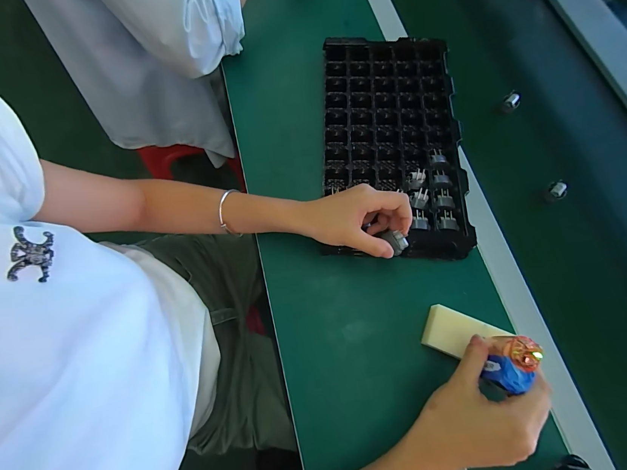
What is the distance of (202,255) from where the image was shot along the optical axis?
543 mm

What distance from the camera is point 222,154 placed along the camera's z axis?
0.762m

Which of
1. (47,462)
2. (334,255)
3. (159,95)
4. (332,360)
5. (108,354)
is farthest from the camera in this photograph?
(159,95)

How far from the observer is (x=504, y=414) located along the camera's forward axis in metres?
0.262

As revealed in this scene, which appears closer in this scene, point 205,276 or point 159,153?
point 205,276

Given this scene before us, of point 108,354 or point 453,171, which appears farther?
point 453,171

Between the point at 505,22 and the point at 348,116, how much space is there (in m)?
1.014

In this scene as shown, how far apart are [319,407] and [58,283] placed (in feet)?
0.925

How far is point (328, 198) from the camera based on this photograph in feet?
1.177

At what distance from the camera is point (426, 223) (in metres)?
0.405

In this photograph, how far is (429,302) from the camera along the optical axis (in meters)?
0.388

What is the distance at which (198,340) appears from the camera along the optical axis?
387 millimetres

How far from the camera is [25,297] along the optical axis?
17.8cm

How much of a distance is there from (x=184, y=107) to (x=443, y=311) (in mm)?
647

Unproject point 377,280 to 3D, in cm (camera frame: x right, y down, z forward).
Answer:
(8.5, 6.0, 39.6)

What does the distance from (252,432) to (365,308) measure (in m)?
0.300

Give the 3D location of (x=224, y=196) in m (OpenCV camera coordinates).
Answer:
(-0.114, -0.049, 0.382)

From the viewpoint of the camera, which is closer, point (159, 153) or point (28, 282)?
point (28, 282)

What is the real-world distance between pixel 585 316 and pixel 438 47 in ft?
1.488

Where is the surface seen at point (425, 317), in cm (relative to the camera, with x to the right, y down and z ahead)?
(14.3, 10.5, 38.2)

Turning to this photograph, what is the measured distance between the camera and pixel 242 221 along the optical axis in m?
0.382

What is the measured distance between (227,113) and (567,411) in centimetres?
79.4

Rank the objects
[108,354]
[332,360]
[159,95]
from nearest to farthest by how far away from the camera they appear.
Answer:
1. [108,354]
2. [332,360]
3. [159,95]
